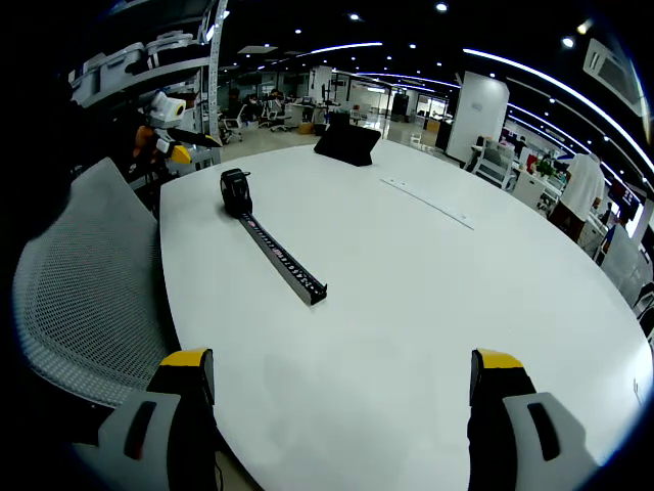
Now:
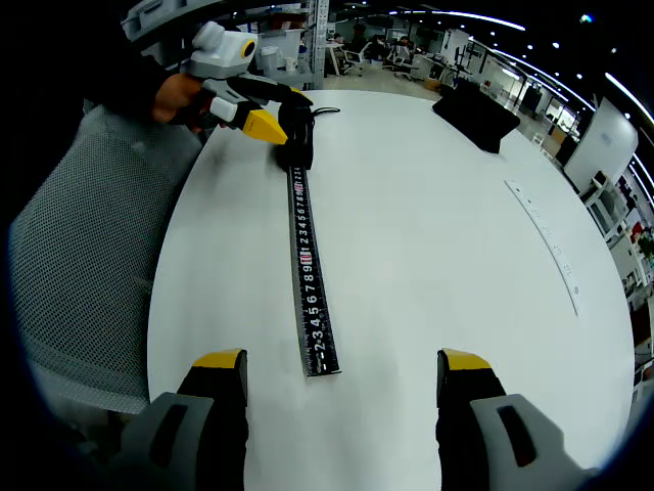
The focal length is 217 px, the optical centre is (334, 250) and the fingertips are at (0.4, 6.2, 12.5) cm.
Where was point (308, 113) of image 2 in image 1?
[241, 175]
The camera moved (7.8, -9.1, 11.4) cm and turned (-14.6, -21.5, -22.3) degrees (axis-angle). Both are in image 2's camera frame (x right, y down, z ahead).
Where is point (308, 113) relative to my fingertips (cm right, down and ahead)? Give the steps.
Same point in image 1: (241, 175)
Lens distortion: too large to triangulate
Depth: about 23.2 cm
Right of the camera: about -3.3 cm
Down from the camera: about -17.3 cm
Offset = (right, down, depth) - fingertips = (-3.3, -17.3, 23.2) - (0.4, 6.2, 12.5) = (-3.7, -23.5, 10.7) cm
Would the fingertips close on that exact spot? no
